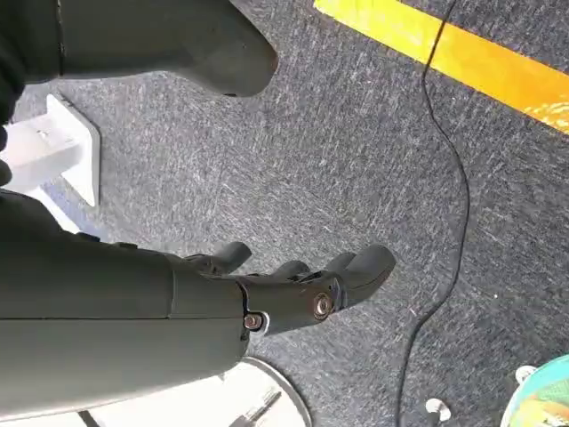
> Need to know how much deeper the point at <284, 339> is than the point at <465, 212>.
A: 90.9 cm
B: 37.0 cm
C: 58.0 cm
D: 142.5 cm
B
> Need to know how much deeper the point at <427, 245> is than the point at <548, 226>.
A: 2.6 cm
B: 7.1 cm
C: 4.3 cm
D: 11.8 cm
D
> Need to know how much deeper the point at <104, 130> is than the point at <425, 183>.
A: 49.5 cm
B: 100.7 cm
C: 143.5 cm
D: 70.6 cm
A
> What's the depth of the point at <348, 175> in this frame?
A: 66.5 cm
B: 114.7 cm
A
